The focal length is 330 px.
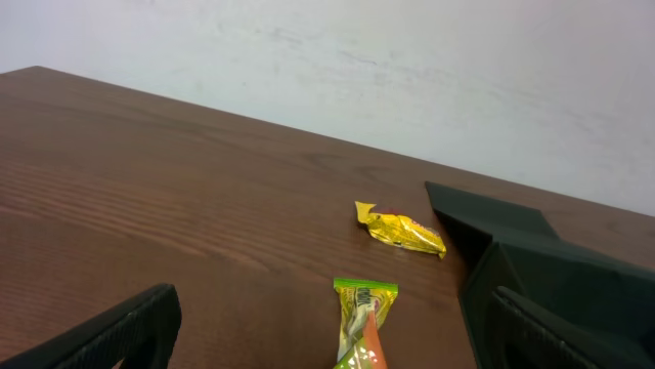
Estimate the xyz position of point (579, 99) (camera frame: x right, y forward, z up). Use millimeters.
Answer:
(431, 568, 146)

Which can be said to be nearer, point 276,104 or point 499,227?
point 499,227

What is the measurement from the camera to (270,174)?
467 mm

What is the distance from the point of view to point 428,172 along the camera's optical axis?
0.592 meters

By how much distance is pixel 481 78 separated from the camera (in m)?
0.567

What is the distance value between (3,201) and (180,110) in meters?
0.306

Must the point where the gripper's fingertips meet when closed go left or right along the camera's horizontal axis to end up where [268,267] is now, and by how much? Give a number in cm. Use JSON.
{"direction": "left", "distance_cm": 5.9}

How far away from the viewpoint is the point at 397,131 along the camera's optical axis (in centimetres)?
62.5

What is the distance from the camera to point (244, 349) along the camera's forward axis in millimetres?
252

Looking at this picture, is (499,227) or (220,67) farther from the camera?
(220,67)

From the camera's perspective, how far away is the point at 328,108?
0.615 metres

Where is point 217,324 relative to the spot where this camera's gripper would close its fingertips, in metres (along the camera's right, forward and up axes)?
(-0.088, 0.167, -0.077)

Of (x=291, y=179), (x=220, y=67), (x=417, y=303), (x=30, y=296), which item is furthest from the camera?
(x=220, y=67)

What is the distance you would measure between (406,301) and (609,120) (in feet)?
1.766

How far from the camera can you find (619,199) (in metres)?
0.649

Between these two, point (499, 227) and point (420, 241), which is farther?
point (499, 227)

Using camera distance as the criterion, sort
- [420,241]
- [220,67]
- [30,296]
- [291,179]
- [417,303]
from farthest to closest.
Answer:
[220,67], [291,179], [420,241], [417,303], [30,296]

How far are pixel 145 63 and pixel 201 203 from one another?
14.97 inches

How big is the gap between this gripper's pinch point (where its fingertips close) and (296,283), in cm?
23.1

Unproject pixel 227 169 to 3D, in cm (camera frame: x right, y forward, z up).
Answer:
(-13.9, 45.2, 2.1)

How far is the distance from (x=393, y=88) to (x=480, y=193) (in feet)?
0.773

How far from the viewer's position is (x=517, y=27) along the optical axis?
1.730 ft

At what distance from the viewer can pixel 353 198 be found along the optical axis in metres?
0.463

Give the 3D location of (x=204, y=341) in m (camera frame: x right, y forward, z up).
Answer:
(-0.095, 0.249, -0.118)

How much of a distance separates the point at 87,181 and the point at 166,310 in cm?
36.1

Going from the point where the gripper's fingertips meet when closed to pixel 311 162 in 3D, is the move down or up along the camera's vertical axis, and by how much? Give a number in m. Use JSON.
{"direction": "up", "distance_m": 0.069}

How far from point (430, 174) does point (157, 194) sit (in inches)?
16.87
